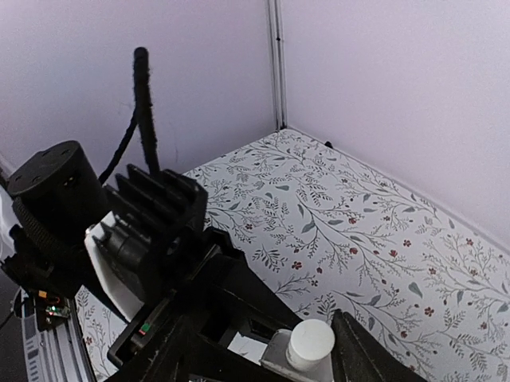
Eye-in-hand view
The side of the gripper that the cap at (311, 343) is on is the right.
